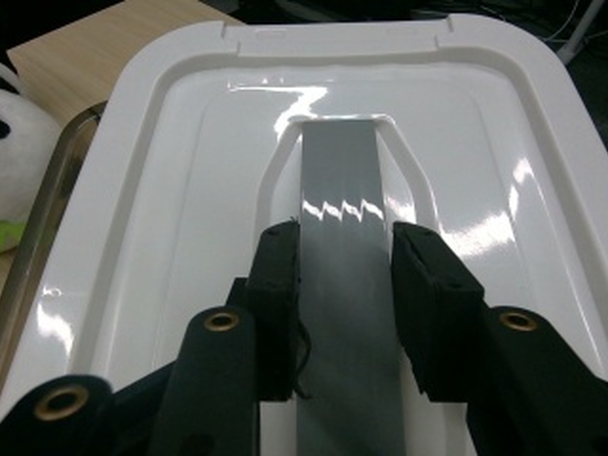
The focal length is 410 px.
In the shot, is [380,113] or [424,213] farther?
[380,113]

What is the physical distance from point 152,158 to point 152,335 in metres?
0.078

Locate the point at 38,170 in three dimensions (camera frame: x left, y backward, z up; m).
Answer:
(0.195, -0.306, 0.043)

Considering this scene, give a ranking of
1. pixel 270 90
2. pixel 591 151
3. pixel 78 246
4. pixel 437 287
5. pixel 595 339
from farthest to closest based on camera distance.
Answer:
pixel 270 90 → pixel 591 151 → pixel 78 246 → pixel 595 339 → pixel 437 287

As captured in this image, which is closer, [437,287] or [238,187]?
[437,287]

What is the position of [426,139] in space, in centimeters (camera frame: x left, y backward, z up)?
(-5.2, -17.6, 3.8)

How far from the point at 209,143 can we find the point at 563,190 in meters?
0.143

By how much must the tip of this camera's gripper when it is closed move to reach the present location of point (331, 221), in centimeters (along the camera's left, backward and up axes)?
(0.2, -1.2, 0.8)

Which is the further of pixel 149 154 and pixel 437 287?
pixel 149 154

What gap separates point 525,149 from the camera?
17.1 cm

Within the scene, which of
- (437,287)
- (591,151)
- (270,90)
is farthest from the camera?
(270,90)

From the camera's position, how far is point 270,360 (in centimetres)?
7.7

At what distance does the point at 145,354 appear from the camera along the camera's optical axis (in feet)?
0.414

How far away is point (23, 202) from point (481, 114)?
0.305m

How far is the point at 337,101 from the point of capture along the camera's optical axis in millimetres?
192

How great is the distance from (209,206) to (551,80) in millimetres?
160

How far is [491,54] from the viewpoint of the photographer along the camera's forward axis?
0.636ft

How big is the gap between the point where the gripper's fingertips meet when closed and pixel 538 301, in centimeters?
6.5

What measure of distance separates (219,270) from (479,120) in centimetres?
12.9

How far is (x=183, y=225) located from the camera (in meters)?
0.158

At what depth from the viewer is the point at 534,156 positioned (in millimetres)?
169

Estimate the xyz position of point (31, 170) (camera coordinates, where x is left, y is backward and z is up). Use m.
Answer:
(0.198, -0.301, 0.042)

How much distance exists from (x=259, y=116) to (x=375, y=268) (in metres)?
0.107

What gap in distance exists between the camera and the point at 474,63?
0.199 metres

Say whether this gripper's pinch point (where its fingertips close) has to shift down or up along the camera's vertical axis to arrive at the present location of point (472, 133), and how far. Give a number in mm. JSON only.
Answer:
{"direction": "up", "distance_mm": 47}

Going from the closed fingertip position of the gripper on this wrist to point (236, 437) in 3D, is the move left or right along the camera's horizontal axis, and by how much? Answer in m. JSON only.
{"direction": "left", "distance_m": 0.018}

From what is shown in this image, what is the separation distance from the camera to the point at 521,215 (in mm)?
153
